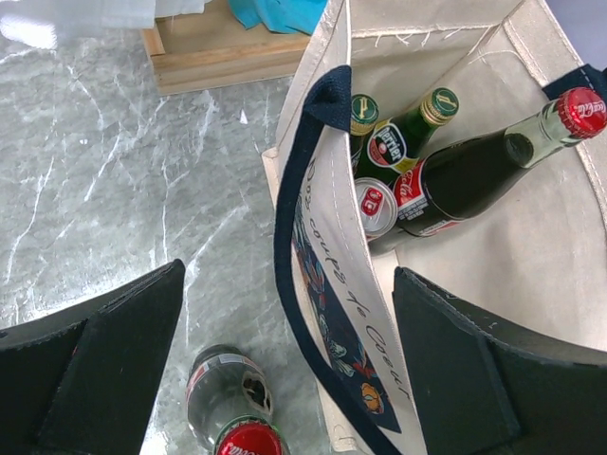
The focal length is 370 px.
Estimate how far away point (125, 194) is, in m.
0.396
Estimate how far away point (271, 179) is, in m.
0.441
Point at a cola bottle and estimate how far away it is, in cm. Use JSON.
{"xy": [229, 397], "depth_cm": 19.9}
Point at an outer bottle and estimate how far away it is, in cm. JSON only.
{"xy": [393, 149], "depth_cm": 34.4}
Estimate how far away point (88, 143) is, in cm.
39.9
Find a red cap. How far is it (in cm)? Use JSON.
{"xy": [582, 113], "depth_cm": 18.8}
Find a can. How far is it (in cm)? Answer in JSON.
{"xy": [376, 199], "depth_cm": 31.9}
